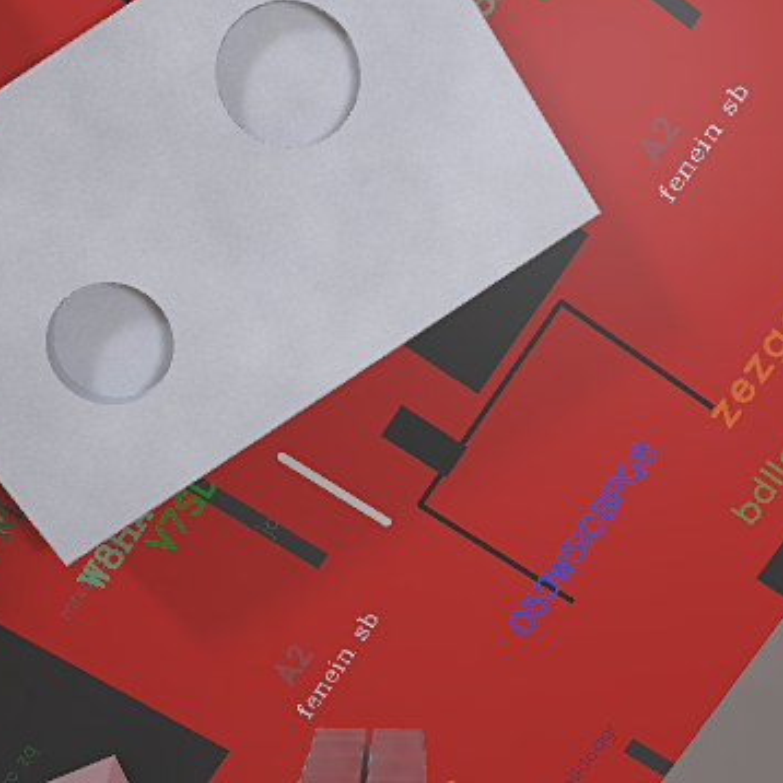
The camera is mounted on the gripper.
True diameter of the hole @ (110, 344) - 3 cm
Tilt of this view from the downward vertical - 13 degrees
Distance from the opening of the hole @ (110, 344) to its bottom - 1 cm
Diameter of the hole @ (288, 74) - 4 cm
